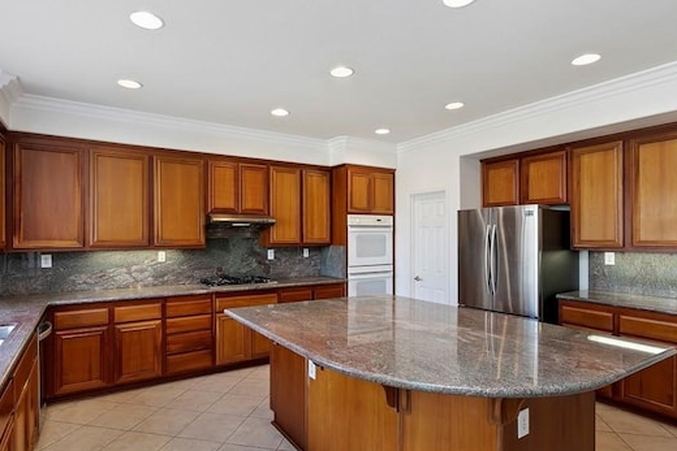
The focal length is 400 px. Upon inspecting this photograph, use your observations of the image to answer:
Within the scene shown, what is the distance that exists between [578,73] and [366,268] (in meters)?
2.98

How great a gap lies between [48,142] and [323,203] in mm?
2926

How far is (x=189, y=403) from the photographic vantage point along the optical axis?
3.35 meters

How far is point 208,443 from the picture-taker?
2.72 m

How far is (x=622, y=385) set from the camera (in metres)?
3.30

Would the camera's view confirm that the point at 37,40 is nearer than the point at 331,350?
No

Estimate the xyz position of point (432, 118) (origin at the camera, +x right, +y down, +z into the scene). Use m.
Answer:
(0.95, -1.08, 4.13)

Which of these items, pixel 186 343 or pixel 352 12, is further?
pixel 186 343

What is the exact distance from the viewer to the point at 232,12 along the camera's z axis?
2.09m

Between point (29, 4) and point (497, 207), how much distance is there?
4.12m

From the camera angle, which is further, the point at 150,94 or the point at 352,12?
the point at 150,94

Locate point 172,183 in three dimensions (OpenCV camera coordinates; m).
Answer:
(-1.70, -0.43, 4.06)

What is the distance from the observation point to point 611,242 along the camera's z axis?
11.7ft

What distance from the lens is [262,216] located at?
15.1 feet

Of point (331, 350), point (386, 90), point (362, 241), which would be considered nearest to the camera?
point (331, 350)

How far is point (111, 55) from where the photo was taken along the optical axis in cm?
256

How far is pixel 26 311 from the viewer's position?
2807 mm

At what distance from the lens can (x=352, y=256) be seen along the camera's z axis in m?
4.96

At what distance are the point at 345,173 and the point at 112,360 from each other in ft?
10.3

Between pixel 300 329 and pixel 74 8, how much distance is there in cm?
206

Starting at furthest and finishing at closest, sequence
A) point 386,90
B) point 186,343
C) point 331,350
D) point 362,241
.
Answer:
point 362,241 > point 186,343 > point 386,90 > point 331,350

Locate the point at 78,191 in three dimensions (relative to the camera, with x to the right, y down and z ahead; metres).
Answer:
(-2.37, -0.31, 3.57)

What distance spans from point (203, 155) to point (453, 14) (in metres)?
2.95
